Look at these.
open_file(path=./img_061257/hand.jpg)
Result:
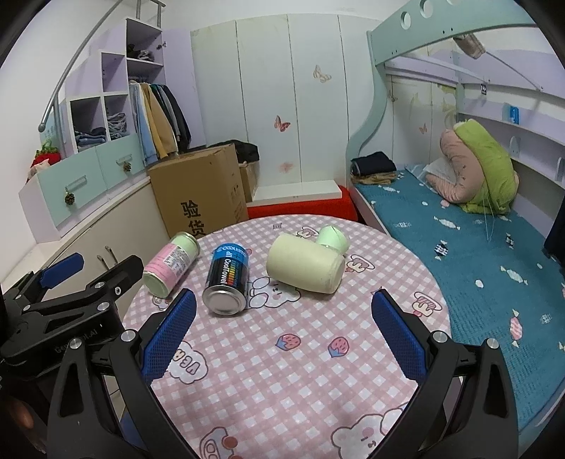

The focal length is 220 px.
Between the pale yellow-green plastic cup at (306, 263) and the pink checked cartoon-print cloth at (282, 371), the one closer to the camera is the pink checked cartoon-print cloth.
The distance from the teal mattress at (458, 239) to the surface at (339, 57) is 149.2 centimeters.
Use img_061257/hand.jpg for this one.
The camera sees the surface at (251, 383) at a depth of 21.3 centimeters.
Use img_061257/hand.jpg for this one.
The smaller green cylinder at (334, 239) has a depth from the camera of 36.6 centimeters.
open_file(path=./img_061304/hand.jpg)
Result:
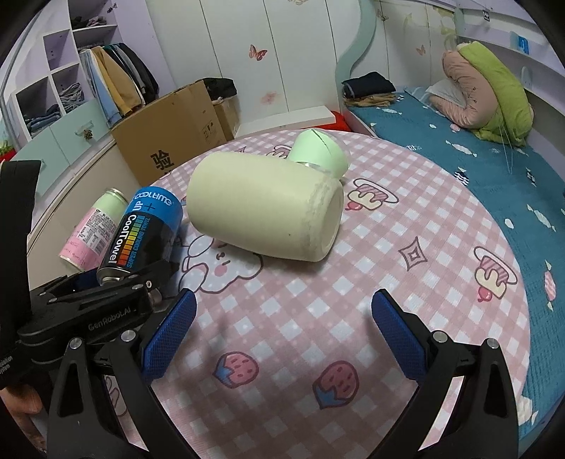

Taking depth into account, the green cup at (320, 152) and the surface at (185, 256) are 16.4 centimeters apart.
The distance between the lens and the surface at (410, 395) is 8.3 centimeters.
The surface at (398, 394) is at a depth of 8.7 centimeters.
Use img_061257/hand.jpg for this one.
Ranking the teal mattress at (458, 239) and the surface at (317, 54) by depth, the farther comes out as the surface at (317, 54).
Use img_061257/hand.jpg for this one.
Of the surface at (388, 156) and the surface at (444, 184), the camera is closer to the surface at (444, 184).
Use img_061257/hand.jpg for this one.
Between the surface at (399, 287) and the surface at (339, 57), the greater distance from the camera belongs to the surface at (339, 57).
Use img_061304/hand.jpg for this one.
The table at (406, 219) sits 17.4 centimeters from the camera.
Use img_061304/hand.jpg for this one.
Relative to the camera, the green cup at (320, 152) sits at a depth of 18.3 centimeters.
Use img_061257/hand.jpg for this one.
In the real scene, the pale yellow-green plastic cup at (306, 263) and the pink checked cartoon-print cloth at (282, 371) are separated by 15.2 centimeters, point to point.
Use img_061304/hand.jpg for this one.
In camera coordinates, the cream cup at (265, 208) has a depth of 13.3 centimeters.
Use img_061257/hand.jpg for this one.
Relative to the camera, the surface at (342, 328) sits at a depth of 26.9 centimeters.
